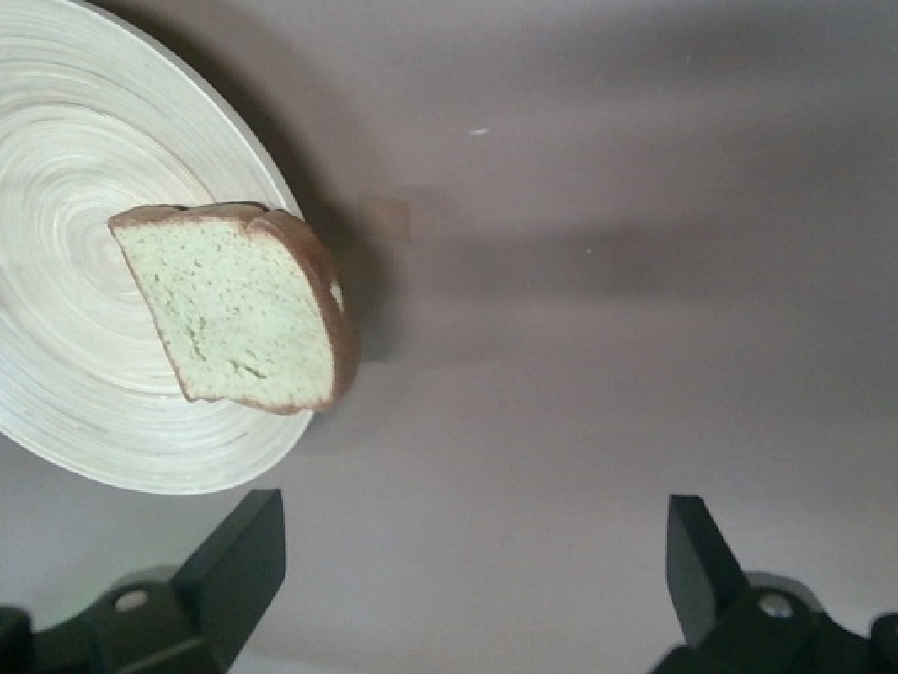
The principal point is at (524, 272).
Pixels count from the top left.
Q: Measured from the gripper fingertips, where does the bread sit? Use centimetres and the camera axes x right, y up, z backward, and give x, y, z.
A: (-12.8, 5.5, -15.1)
